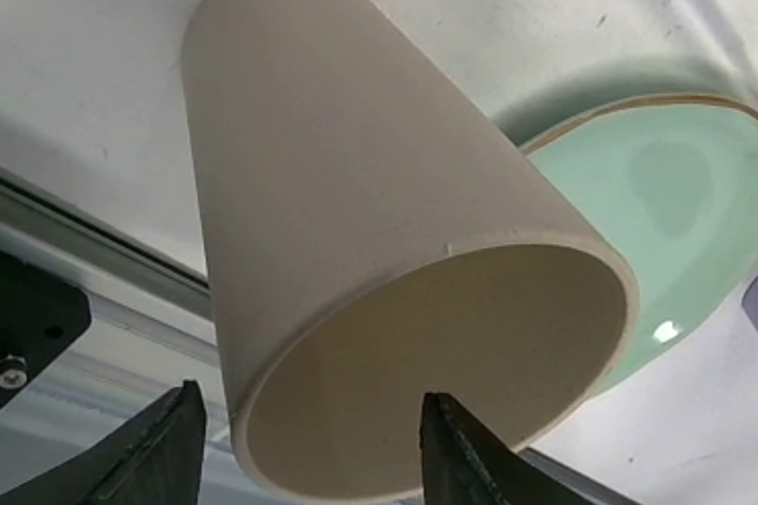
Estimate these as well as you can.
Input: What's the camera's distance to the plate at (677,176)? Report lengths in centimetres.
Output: Approx. 32.6 centimetres
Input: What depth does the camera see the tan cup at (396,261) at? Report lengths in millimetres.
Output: Approx. 124 millimetres
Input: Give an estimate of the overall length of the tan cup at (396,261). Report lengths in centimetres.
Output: Approx. 11.1 centimetres
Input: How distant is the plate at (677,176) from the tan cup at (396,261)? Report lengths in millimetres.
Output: Approx. 244 millimetres
